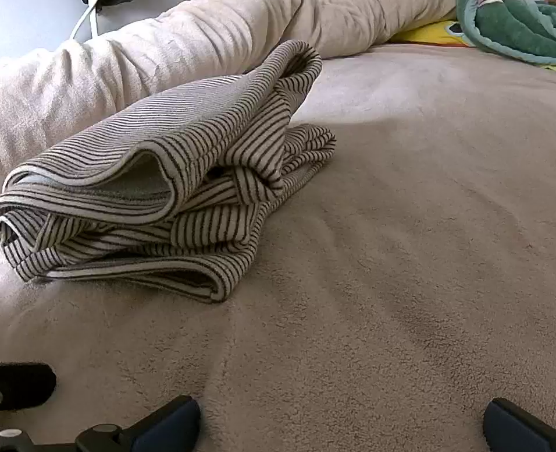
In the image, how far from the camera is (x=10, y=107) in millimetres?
344

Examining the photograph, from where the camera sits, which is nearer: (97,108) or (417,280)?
(417,280)

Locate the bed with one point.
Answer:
(451, 232)

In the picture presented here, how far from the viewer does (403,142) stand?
34.5cm

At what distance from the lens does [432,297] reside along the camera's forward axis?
0.177 meters

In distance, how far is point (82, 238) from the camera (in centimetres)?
20.9

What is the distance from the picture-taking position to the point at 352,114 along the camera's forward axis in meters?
0.424

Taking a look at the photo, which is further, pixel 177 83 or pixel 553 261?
pixel 177 83

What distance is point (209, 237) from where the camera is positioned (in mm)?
194

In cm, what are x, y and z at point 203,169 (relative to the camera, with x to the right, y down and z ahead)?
(-3.1, -2.4, 18.1)

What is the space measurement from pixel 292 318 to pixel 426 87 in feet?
1.467

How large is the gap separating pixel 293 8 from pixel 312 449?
2.398ft

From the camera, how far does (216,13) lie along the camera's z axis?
0.584 m

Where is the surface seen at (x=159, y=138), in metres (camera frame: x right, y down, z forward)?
(-0.049, -0.037, 0.173)

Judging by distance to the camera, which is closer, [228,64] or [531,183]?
[531,183]

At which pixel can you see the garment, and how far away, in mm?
(160, 186), 186 mm

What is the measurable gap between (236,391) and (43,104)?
0.353 m

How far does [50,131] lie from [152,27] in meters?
0.244

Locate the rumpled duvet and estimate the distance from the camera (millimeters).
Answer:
(43, 81), 374 millimeters

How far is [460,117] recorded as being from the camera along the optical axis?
402 mm
